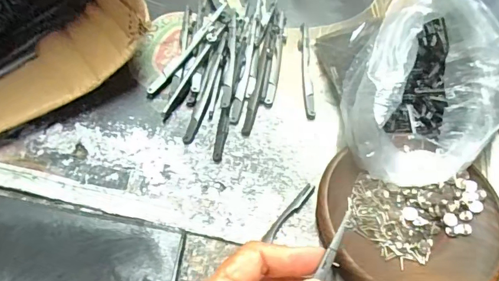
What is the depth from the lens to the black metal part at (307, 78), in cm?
35.4
